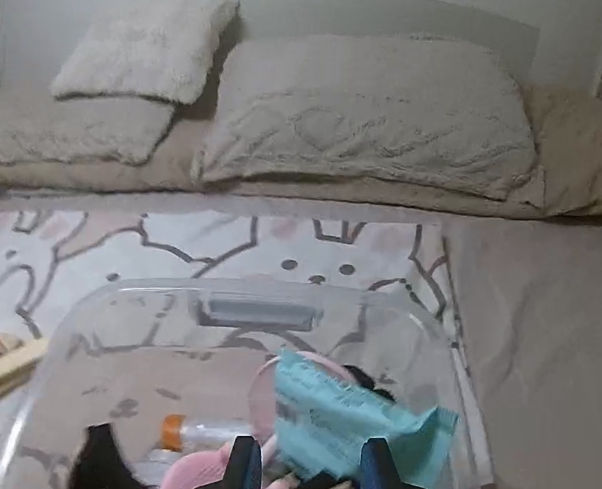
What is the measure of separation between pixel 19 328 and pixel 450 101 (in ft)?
2.83

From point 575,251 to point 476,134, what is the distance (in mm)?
292

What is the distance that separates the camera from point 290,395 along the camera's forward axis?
0.27 m

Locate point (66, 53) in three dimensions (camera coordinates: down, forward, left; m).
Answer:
(-0.623, 1.110, 0.701)

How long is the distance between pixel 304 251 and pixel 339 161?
0.23m

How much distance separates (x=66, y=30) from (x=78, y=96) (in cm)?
37.1

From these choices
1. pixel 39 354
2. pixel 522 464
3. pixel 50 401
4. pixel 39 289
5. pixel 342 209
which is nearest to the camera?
pixel 50 401

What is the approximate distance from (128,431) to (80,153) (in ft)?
2.15

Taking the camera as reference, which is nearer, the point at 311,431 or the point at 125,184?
the point at 311,431

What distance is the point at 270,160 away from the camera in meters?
0.82

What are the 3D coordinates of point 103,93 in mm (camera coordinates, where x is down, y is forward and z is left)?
(-377, 918, 457)

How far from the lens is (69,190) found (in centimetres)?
85.1

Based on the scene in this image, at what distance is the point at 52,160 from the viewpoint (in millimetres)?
847

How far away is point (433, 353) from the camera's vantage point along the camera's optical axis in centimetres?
26.1

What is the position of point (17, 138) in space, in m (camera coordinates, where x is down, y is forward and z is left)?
(-0.283, 0.842, 0.648)

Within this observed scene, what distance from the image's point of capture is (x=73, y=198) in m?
0.83

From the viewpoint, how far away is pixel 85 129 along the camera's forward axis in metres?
0.86

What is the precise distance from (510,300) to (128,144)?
772mm

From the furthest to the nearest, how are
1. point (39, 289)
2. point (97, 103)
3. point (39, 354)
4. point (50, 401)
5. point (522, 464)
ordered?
1. point (97, 103)
2. point (39, 289)
3. point (39, 354)
4. point (522, 464)
5. point (50, 401)

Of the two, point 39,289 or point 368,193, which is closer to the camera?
point 39,289

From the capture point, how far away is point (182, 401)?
1.477ft

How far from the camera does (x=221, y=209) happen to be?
2.642ft

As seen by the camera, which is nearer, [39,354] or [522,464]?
[522,464]
